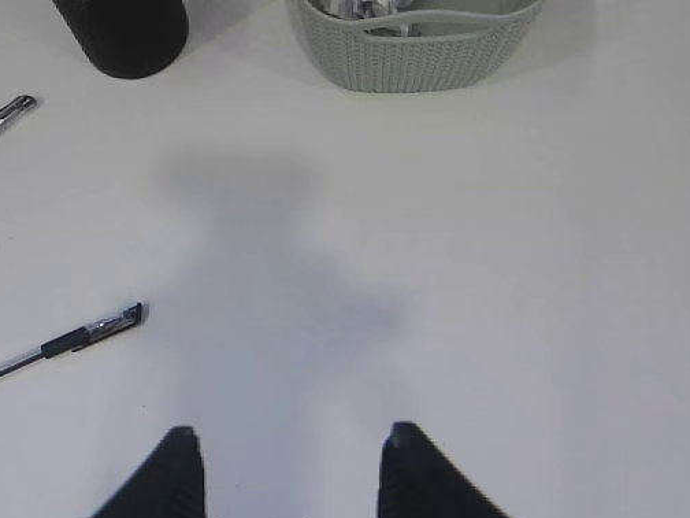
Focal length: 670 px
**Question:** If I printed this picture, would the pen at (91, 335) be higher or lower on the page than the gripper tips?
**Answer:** The pen at (91, 335) is higher in the picture.

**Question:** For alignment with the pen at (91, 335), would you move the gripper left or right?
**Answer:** Going by the photo, left.

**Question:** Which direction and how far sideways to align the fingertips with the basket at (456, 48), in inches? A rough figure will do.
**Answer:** Probably 4 inches to the right.

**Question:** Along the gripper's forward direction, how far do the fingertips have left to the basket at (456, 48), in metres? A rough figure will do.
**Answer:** Roughly 0.32 metres ahead of the tips.

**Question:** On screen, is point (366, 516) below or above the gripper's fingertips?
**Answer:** In the photo, point (366, 516) is below the gripper's fingertips.

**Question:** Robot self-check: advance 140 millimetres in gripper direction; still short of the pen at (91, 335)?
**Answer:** Yes.

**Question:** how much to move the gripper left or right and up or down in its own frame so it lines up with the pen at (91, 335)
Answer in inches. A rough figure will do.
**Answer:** Shift 5 inches to the left and 5 inches down.

